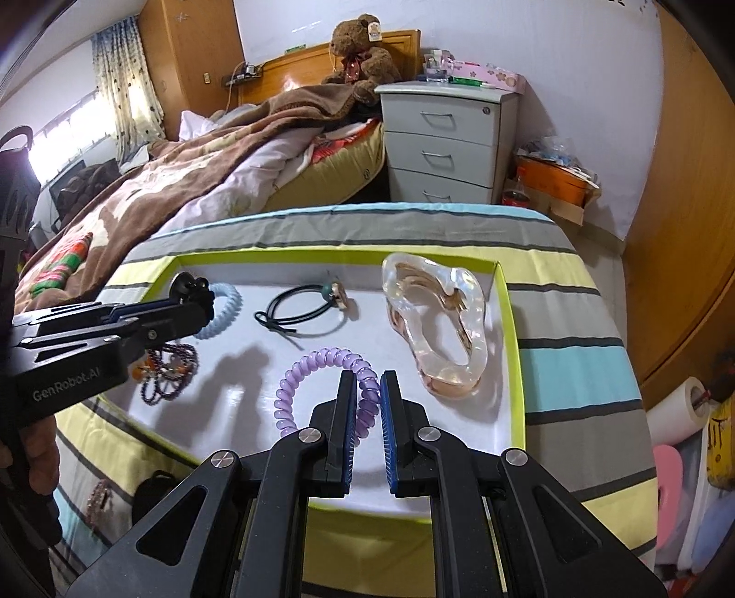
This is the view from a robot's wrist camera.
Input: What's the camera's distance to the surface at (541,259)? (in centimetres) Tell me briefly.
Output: The depth of the surface at (541,259) is 21.1 cm.
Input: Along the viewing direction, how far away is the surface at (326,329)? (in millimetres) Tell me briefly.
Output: The estimated depth of the surface at (326,329) from the camera is 186 mm.
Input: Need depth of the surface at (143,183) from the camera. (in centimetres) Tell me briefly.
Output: The distance from the camera to the surface at (143,183) is 88.6 cm.
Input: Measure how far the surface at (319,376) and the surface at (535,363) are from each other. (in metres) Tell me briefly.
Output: The Euclidean distance from the surface at (319,376) to the surface at (535,363) measures 0.134 m.
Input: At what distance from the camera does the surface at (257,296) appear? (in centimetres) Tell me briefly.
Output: The estimated depth of the surface at (257,296) from the camera is 21.3 cm.
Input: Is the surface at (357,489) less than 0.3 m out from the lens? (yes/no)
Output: yes
